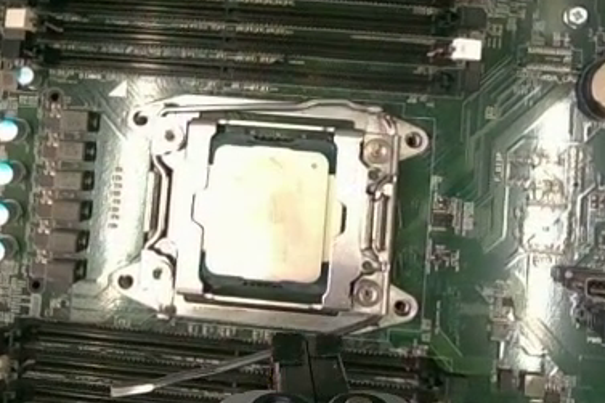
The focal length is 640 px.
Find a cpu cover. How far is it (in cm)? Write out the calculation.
Position in the image: (381, 204)
Opposite edges: (257, 326), (270, 101)
Apparent size = √((270 − 257)² + (326 − 101)²) = 225 px
True size ≈ 7.6 cm
Distance = focal length × true size ÷ apparent size = 640 × 7.6 ÷ 225 = 21.6 cm
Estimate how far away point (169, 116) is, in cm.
22.0
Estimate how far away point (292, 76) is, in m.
0.217
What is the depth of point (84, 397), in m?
0.214
